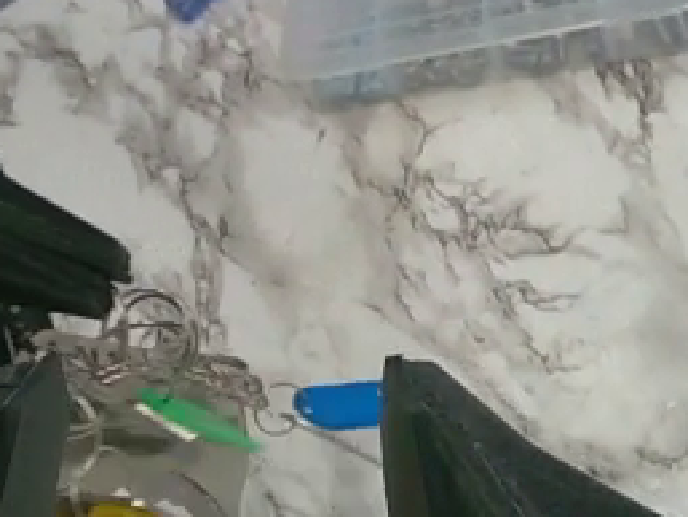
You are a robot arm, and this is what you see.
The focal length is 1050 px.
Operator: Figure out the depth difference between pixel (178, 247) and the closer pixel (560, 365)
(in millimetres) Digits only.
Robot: 103
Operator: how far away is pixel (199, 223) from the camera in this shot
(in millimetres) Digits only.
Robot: 531
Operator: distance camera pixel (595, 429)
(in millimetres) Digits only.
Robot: 406
